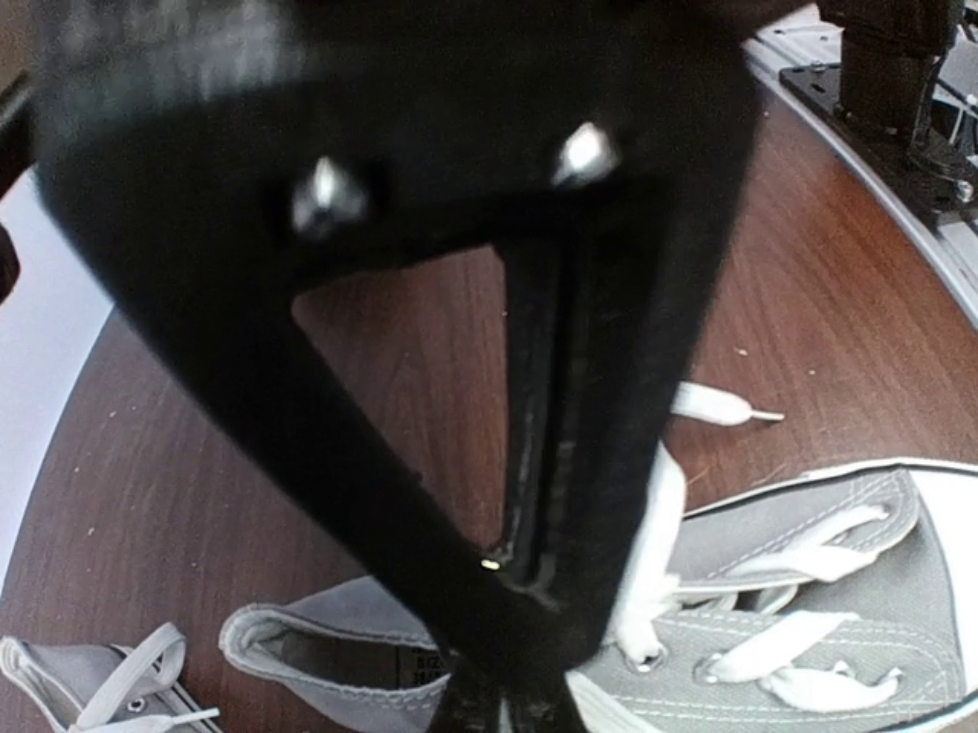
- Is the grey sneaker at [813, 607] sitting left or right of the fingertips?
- I'd say right.
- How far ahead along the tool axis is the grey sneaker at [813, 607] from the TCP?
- About 0.7 cm along the axis.
